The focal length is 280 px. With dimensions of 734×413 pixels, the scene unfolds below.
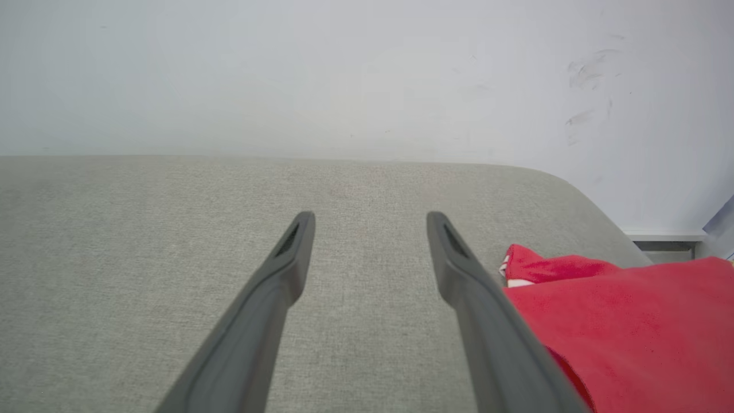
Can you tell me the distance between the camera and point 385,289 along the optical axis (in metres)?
0.23

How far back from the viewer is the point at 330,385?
17.2 centimetres

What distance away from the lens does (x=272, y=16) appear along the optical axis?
1.422ft

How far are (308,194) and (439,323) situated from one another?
7.83 inches

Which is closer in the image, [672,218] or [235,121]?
[235,121]

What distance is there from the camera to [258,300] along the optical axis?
7.4 cm

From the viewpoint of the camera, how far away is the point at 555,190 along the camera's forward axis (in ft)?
1.25

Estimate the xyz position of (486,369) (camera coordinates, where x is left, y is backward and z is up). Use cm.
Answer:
(-2.8, -6.4, -3.8)

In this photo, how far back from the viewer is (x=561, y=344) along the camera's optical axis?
158 mm

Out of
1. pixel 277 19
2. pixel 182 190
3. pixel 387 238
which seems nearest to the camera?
pixel 387 238

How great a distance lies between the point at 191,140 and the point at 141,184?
0.26 meters

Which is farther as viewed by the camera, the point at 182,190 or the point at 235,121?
the point at 235,121

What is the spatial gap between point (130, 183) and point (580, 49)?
702 mm

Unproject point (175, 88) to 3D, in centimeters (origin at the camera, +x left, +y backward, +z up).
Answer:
(34.7, -50.2, 21.1)

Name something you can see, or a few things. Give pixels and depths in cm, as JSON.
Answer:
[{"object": "garment", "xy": [631, 338], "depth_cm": 16.5}]

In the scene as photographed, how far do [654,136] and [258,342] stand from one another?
0.79 metres

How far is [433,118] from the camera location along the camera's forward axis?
53.1 centimetres

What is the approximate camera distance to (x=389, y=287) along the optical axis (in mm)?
229
